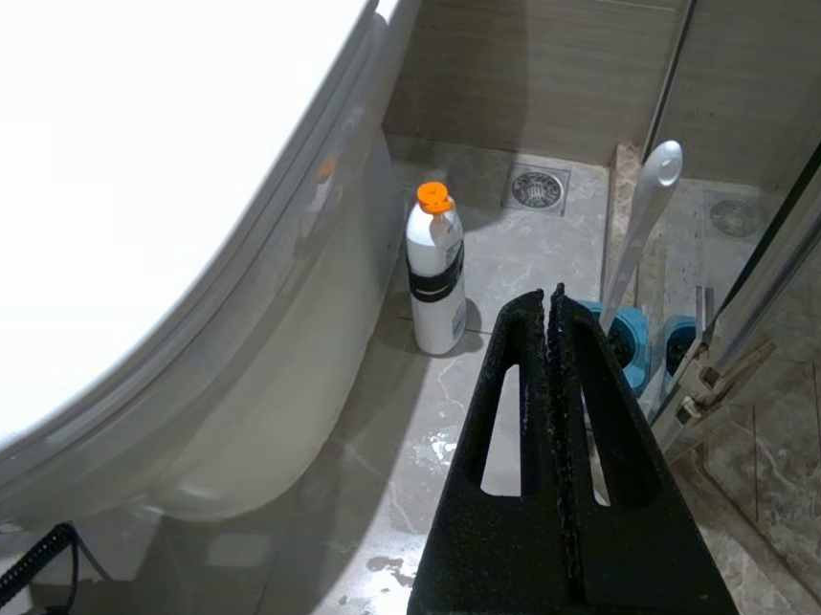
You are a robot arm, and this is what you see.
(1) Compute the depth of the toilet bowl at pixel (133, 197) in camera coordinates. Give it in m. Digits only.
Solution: 0.34
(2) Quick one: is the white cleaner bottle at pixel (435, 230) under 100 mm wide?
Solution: Yes.
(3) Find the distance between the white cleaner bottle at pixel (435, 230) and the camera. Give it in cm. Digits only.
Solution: 60
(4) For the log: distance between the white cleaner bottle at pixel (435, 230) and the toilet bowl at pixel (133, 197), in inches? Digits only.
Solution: 12
